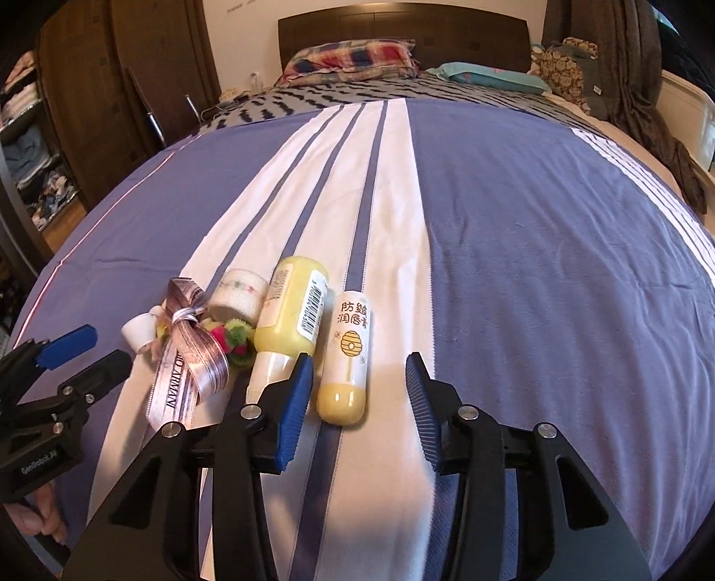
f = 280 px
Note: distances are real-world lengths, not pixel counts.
Going straight from the point at column 386, row 322 to the point at column 241, row 237 covers 0.154 metres.
Looking at the point at column 264, row 223 and the point at column 386, row 322, the camera sits closer to the point at column 386, row 322.
The additional distance from the camera to the point at column 439, row 187, beyond the point at column 245, row 317, is 0.101 metres.
Ranking the point at column 208, row 262 and the point at column 299, row 73 by depth, the farther comes out as the point at column 299, row 73.
The estimated depth of the point at column 241, row 237 from the camera is 0.223 metres.
The Euclidean distance from the point at column 245, row 317 to the point at column 299, row 73 measures 1.386 metres.
The segment joining the point at column 439, row 187 and the point at column 208, row 262 has a length of 0.215 metres.
